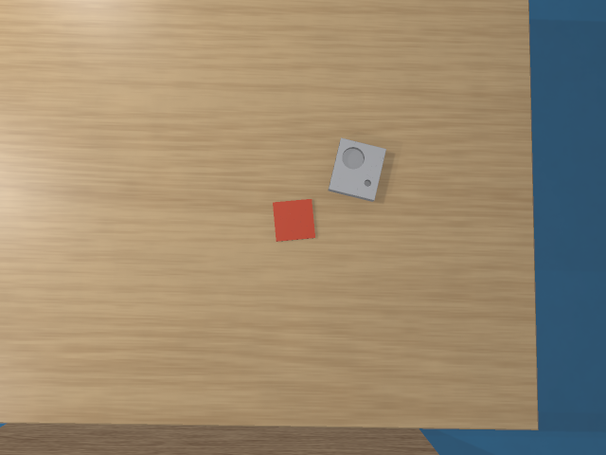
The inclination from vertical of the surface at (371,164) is 90 degrees.
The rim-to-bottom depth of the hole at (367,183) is 8 mm.
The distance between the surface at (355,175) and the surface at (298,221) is 91 mm.
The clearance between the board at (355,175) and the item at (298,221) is 23 mm.
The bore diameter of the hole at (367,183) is 9 mm.
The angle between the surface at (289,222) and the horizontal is 0 degrees.
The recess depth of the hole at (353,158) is 8 mm.
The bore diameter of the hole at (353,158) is 28 mm.
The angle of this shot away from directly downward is 5 degrees.
